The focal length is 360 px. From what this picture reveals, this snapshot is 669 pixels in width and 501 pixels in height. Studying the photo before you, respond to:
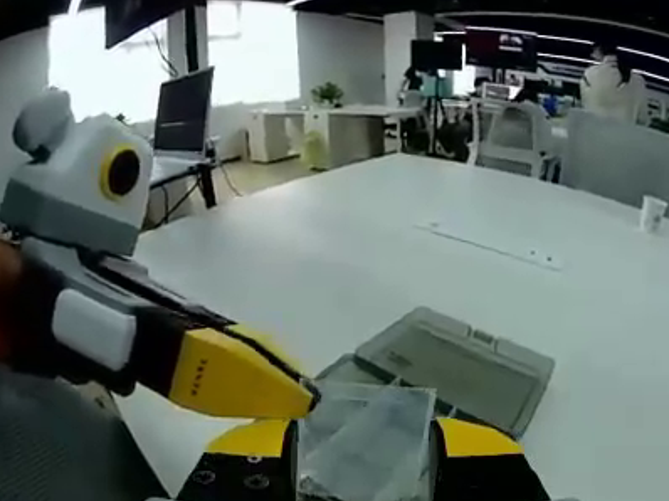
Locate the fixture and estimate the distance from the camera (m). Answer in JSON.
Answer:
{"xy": [449, 360], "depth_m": 0.317}

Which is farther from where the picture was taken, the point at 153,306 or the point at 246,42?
the point at 246,42

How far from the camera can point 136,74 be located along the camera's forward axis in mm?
3516

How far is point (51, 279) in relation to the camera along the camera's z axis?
91mm

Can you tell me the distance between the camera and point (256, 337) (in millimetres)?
138

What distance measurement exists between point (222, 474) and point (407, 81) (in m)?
4.768

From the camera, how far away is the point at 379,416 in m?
0.122

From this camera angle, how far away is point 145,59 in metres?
3.521

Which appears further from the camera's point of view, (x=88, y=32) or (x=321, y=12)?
(x=321, y=12)

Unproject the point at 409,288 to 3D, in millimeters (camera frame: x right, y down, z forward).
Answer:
(103, 52, 477)

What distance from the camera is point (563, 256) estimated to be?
532 millimetres

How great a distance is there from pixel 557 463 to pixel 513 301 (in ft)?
0.812

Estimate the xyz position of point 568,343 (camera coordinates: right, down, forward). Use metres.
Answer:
(0.275, 0.109, 0.341)

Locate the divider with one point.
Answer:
(363, 451)

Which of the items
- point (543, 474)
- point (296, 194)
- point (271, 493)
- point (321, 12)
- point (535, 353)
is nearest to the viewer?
point (271, 493)

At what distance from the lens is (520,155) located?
1.980 m

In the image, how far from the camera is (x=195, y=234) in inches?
27.34

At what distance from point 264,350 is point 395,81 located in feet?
21.439

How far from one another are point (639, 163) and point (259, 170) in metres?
4.043
